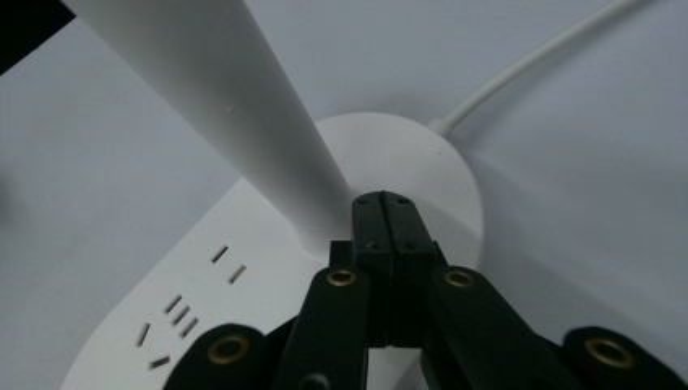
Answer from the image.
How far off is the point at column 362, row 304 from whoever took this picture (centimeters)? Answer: 6.0 cm
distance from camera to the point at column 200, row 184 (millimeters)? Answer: 201 mm
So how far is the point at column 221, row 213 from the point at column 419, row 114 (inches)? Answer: 4.1 in
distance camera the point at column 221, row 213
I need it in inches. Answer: 5.7 in
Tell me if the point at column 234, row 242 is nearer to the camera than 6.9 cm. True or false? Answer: false
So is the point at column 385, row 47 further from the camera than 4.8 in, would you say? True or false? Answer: true
